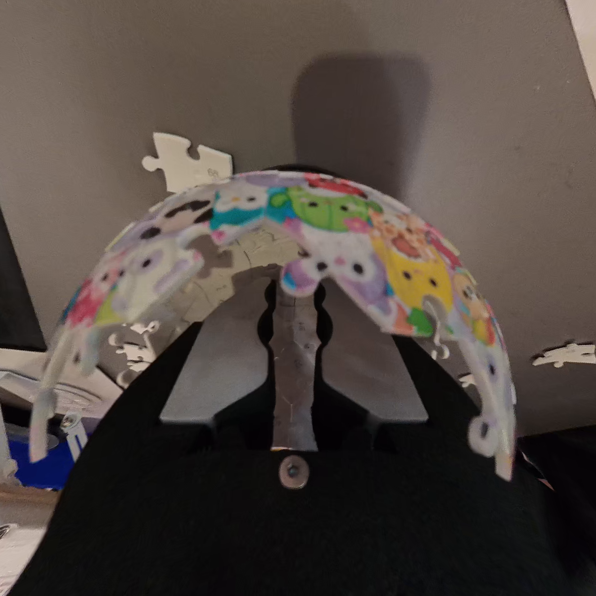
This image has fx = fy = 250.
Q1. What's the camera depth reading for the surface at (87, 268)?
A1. 16.3 cm

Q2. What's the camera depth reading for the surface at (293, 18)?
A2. 7.6 cm

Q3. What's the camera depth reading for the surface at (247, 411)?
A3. 6.8 cm

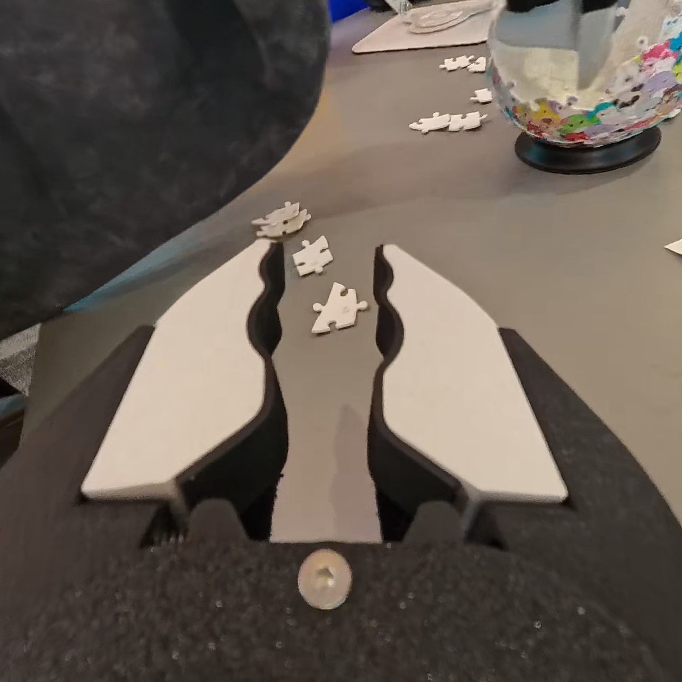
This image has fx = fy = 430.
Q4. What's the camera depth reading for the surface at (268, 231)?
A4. 33.5 cm

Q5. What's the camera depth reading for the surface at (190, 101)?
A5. 22.7 cm

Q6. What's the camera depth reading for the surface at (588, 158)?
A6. 27.5 cm

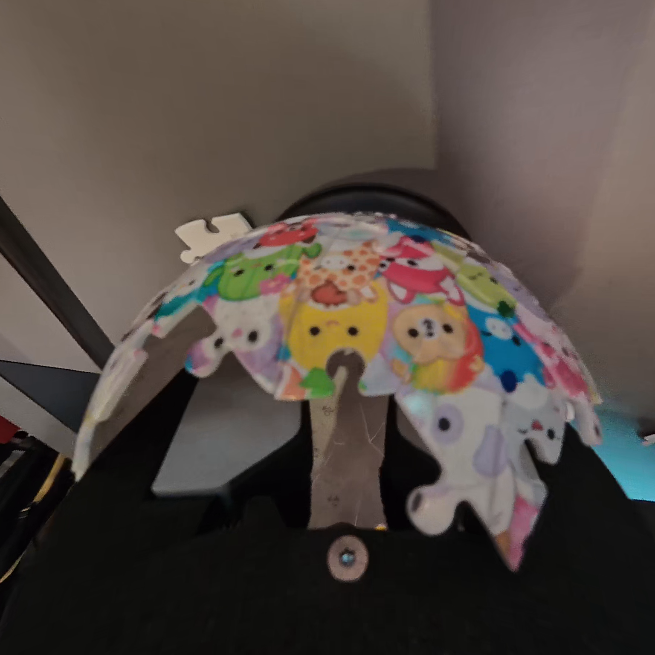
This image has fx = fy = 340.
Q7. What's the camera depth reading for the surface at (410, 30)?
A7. 8.2 cm

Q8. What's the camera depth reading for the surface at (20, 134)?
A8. 12.4 cm

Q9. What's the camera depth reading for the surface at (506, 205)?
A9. 11.2 cm

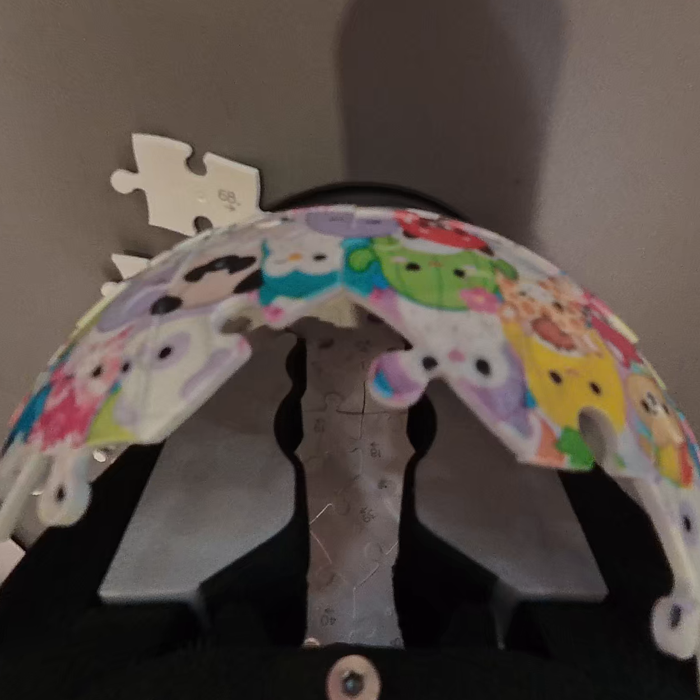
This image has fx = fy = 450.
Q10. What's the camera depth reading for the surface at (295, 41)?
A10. 10.0 cm

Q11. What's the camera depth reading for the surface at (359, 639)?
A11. 12.5 cm

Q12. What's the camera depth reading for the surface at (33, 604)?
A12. 6.0 cm

